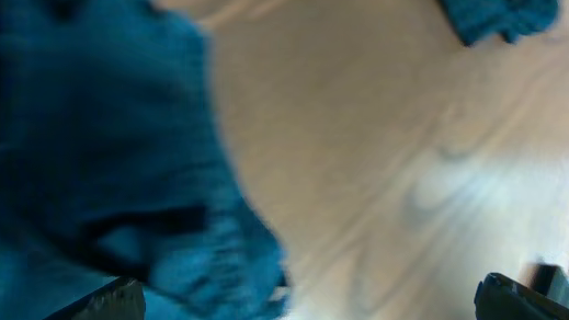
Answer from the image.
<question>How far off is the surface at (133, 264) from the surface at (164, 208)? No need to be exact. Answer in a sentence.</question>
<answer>Taking depth into account, the surface at (164, 208) and the surface at (133, 264) are 1 in apart.</answer>
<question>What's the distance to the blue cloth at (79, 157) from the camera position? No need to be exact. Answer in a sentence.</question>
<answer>Measured from the camera, the blue cloth at (79, 157) is 6 in away.</answer>
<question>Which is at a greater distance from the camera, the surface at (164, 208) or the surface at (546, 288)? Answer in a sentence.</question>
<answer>Of the surface at (164, 208) and the surface at (546, 288), the one with the larger depth is the surface at (546, 288).</answer>
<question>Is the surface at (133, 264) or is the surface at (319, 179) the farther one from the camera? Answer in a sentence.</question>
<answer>When the surface at (133, 264) and the surface at (319, 179) are compared by camera distance, the farther is the surface at (319, 179).</answer>
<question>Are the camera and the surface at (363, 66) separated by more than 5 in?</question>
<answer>Yep.</answer>
